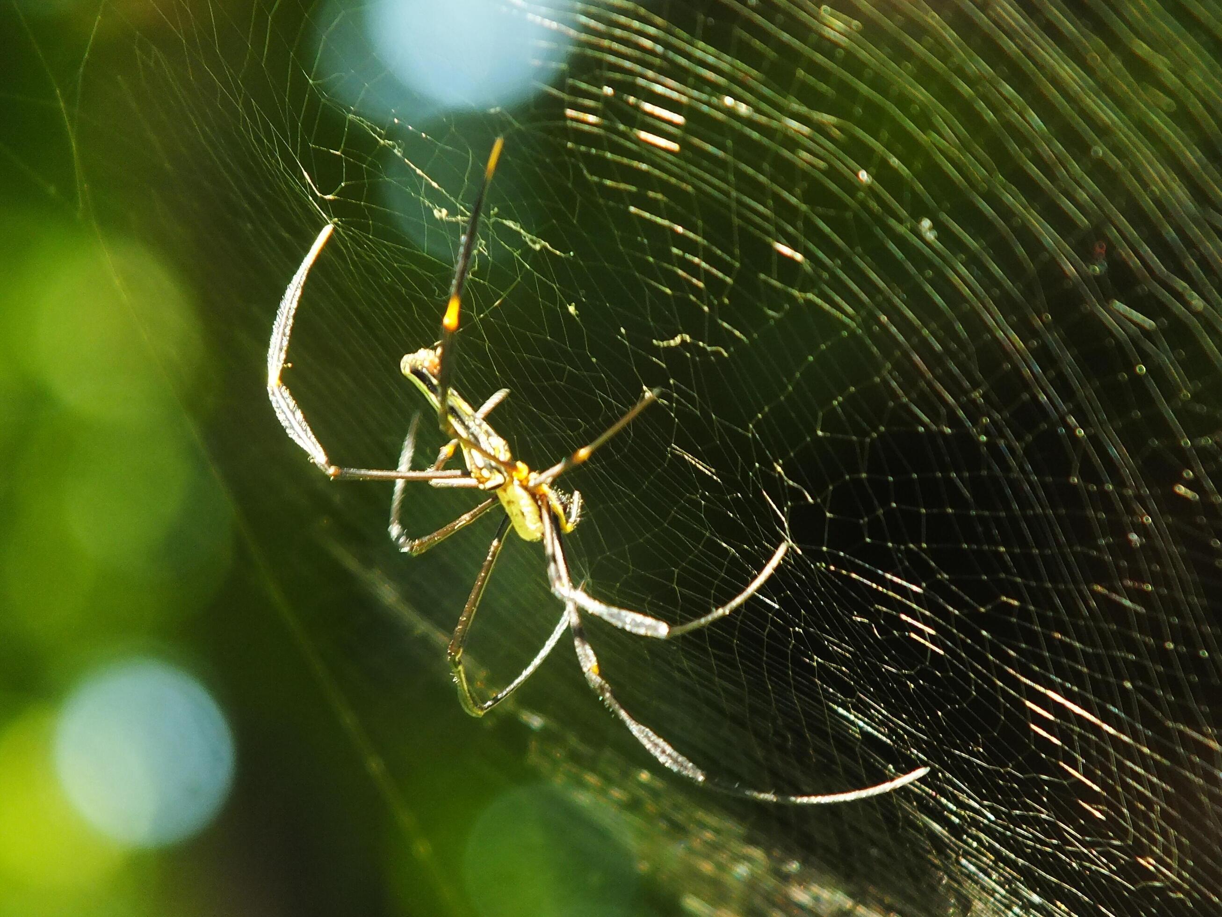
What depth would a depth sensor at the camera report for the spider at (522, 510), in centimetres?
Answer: 11.0 centimeters
